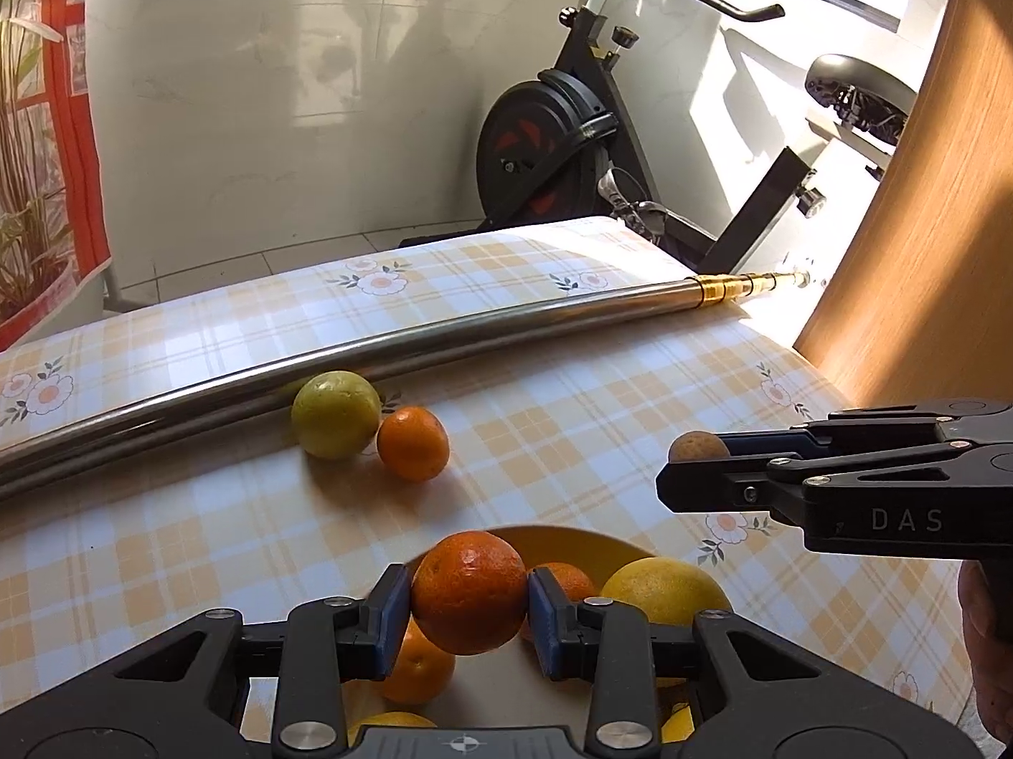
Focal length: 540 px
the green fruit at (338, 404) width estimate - 0.045 m.
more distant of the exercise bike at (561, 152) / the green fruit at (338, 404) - The exercise bike.
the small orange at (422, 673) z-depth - 0.177 m.
